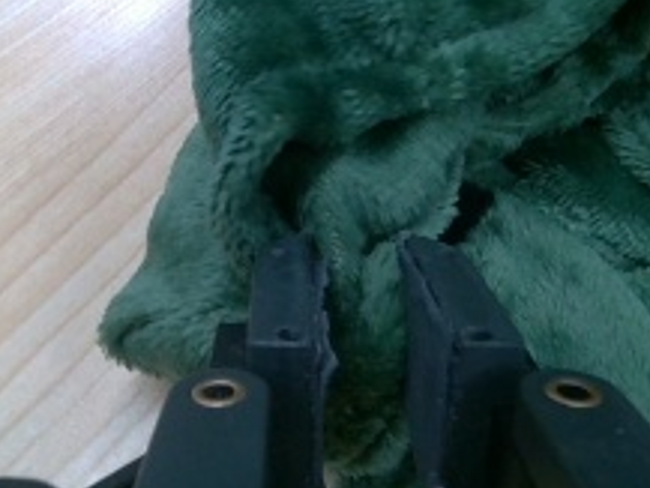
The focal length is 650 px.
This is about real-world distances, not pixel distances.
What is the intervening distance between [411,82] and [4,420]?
0.117 metres

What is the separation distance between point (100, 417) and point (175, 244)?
0.058 metres

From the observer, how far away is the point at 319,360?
77mm

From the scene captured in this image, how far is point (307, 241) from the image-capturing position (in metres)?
0.094

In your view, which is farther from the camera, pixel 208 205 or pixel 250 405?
pixel 208 205

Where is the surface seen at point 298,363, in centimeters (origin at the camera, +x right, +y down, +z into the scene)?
(-0.3, 1.4, 7.4)

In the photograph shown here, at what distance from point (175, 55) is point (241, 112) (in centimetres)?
11.7

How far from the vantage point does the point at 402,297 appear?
0.298 feet

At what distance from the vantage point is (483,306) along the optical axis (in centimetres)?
8.0

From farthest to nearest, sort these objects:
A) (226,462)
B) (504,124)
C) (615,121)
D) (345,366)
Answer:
(615,121)
(504,124)
(345,366)
(226,462)

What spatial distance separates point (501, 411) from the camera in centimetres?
7.5

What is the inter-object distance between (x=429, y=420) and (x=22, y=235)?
12.8 cm

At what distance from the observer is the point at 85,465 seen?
139mm

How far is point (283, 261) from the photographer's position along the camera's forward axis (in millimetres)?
90

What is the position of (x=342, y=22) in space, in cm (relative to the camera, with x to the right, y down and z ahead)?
(0.2, -3.1, 9.2)

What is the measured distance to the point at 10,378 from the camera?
147 millimetres

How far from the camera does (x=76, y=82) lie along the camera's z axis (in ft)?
0.627

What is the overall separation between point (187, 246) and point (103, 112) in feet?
0.316

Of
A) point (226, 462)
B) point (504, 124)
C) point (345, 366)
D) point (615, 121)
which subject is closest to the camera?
point (226, 462)

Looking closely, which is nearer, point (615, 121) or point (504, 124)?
point (504, 124)

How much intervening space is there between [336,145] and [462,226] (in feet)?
0.147

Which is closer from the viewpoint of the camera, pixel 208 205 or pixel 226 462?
pixel 226 462

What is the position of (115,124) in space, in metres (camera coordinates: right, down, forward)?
(-0.060, -0.034, 0.184)
